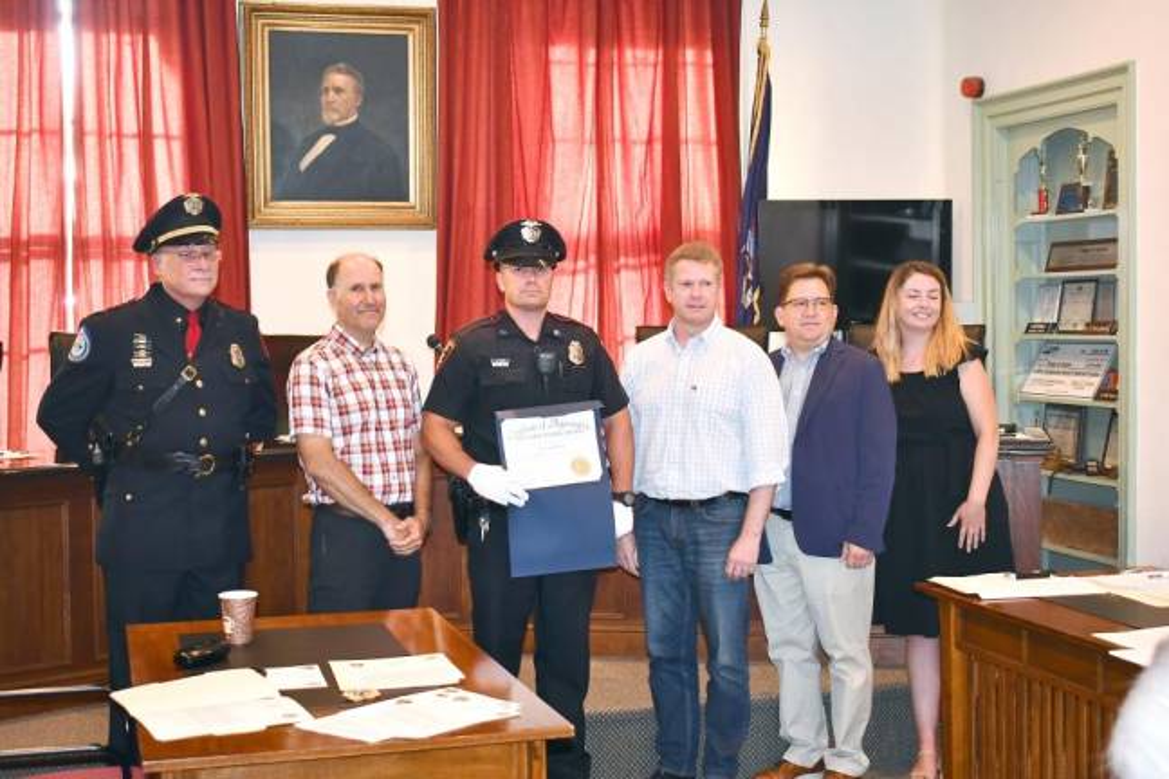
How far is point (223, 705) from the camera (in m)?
2.41
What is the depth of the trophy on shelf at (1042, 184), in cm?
728.9
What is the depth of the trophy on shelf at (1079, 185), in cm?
703.1
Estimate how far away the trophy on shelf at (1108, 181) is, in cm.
677.0
